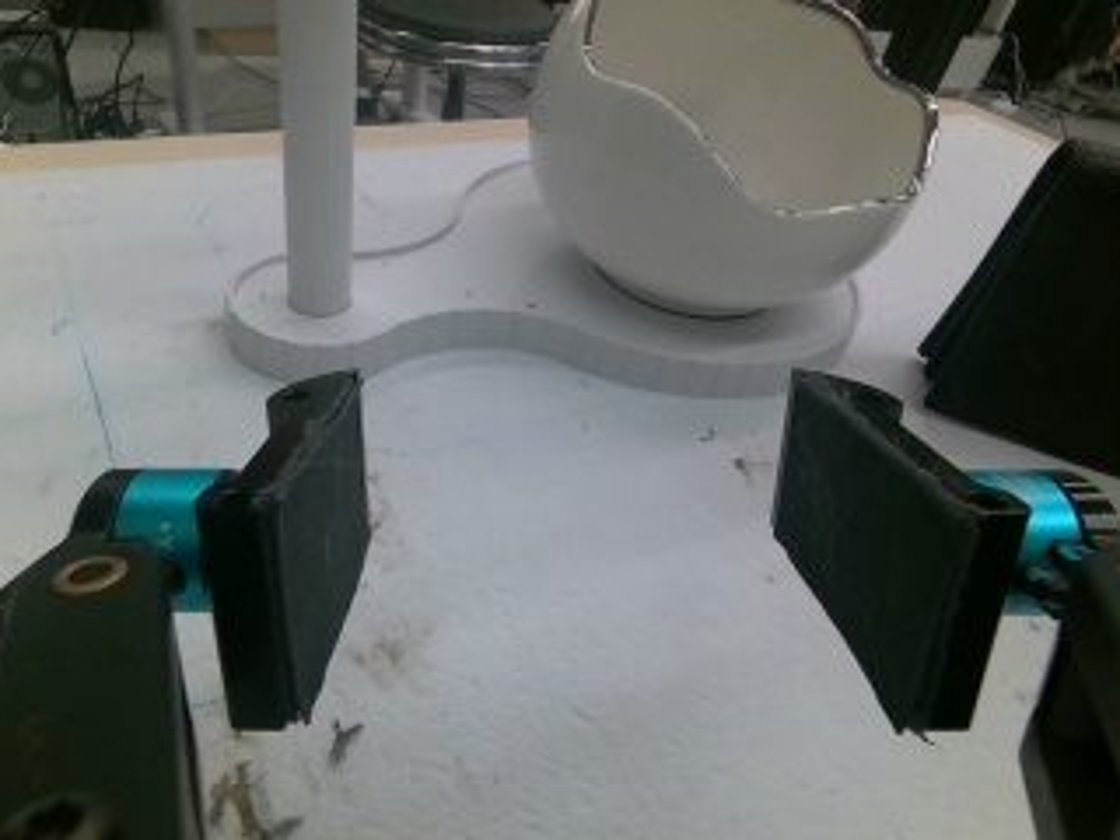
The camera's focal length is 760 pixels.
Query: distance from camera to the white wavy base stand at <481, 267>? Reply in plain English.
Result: About 281 millimeters.
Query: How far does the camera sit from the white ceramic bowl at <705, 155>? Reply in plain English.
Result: I'd estimate 211 millimeters.
